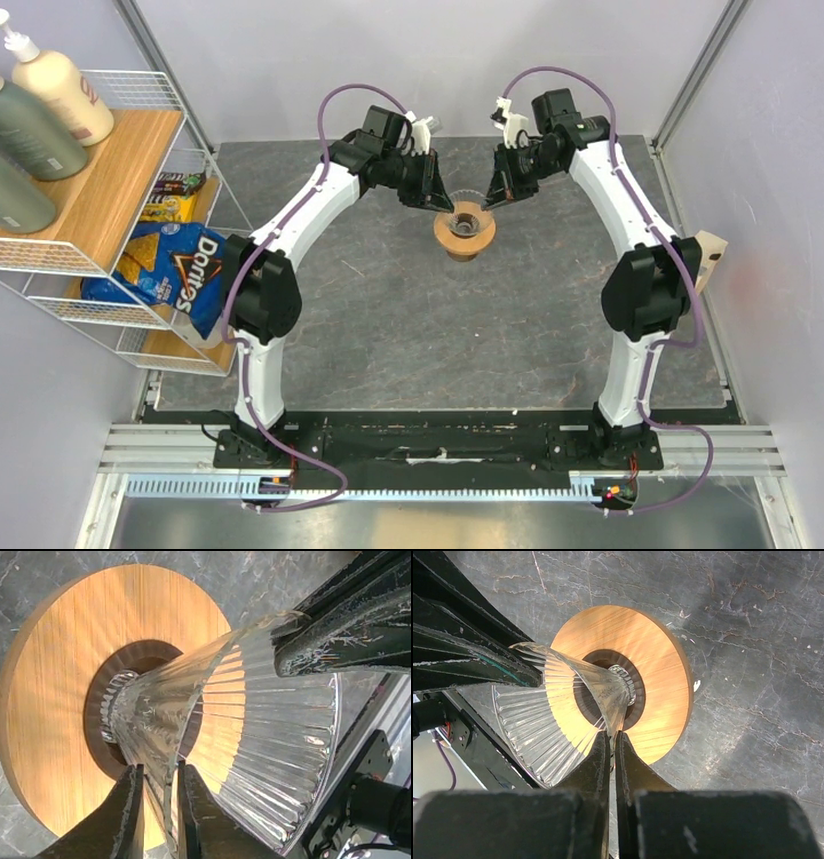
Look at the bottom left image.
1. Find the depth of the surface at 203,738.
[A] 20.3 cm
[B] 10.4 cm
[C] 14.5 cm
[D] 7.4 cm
A
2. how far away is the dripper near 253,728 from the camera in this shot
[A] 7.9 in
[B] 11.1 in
A
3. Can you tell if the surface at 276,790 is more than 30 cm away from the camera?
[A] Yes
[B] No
B
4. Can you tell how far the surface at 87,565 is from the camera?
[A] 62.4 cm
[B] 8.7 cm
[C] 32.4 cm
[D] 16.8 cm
C
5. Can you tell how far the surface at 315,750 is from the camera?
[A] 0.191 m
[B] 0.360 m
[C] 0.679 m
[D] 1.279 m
A
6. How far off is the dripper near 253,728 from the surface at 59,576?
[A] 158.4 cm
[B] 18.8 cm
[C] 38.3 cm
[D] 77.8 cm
B
